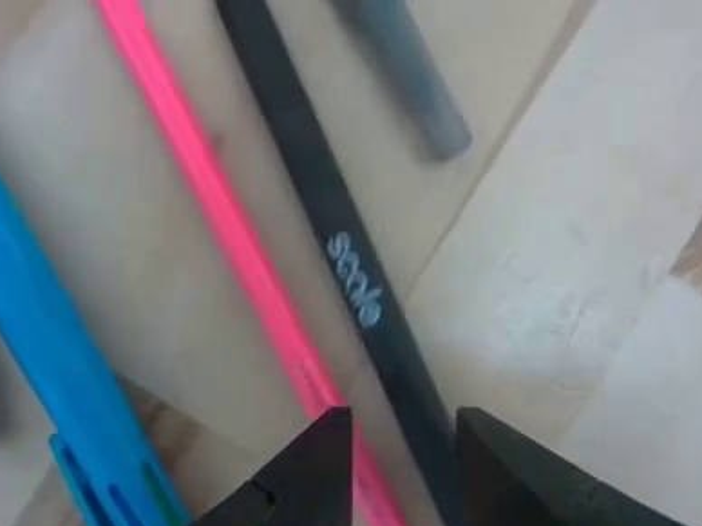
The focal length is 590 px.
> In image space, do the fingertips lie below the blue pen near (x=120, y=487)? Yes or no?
No.
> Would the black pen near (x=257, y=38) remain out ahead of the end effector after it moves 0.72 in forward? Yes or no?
Yes.
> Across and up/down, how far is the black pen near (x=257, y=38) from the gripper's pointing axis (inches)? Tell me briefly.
The gripper should go 1.1 in left and 2.7 in up.
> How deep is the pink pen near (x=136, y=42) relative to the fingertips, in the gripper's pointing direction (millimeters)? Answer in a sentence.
The approach-axis offset between the TCP and the pink pen near (x=136, y=42) is 34 mm.
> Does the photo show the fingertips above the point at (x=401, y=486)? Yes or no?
Yes.
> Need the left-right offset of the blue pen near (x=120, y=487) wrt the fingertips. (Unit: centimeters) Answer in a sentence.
Taken left-right from the claw, the blue pen near (x=120, y=487) is located 5.5 cm left.
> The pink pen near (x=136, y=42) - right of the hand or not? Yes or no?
No.
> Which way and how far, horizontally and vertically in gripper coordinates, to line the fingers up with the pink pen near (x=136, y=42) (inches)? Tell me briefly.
Shift 2.1 in left and 2.7 in up.
